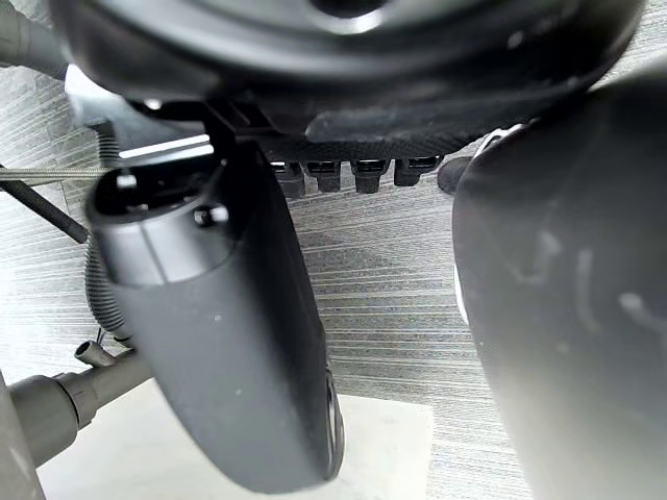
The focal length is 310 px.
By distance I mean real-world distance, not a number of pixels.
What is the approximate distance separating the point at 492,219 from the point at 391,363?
27.70 inches

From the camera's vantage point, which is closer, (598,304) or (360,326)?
(598,304)

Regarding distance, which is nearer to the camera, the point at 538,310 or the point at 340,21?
the point at 340,21

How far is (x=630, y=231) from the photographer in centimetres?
6.8

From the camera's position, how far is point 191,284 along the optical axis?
0.057 m

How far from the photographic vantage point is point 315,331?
0.086 metres

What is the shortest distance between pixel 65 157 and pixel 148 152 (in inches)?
45.03

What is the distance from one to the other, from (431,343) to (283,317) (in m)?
0.687

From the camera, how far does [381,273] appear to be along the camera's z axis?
70.7 cm

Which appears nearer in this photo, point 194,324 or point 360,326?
point 194,324

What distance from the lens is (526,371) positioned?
0.316ft

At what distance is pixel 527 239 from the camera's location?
0.303ft

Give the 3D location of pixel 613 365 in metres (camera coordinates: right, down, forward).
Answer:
(0.061, 0.025, 0.071)

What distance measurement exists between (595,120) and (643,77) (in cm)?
1.1

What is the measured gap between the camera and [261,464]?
0.075 m

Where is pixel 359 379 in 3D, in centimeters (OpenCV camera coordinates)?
(4.5, 30.7, 77.4)

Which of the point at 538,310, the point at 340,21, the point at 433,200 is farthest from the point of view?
the point at 433,200

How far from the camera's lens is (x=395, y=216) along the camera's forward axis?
2.191 feet

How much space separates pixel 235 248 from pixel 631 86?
3.46 inches

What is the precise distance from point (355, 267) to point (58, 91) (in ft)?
3.151

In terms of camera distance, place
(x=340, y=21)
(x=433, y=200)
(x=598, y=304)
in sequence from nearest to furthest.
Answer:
(x=340, y=21), (x=598, y=304), (x=433, y=200)

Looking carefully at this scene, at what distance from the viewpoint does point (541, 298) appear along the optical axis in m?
0.092

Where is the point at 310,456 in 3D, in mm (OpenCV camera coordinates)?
(-8, 50, 78)
